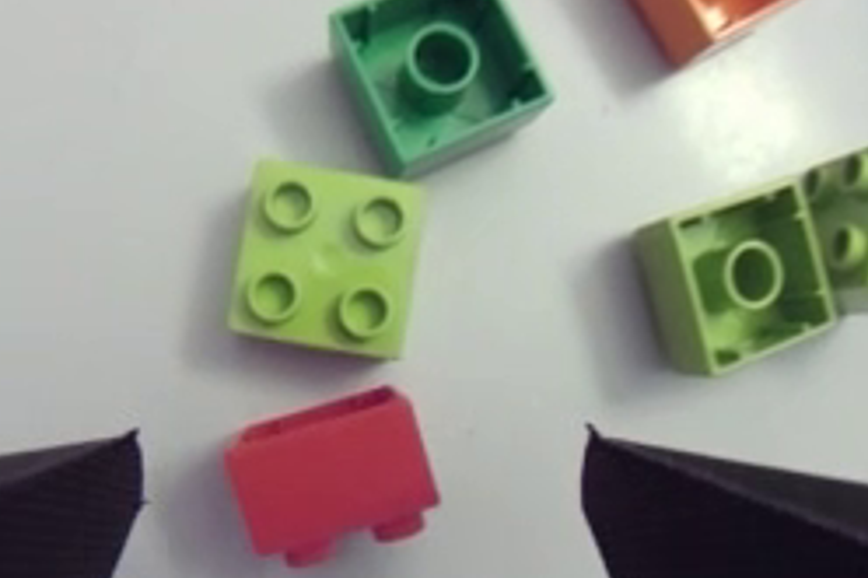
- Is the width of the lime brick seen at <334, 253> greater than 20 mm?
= Yes.
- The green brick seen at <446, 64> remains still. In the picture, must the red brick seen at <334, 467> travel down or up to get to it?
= up
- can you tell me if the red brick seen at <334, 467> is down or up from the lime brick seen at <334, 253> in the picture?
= down
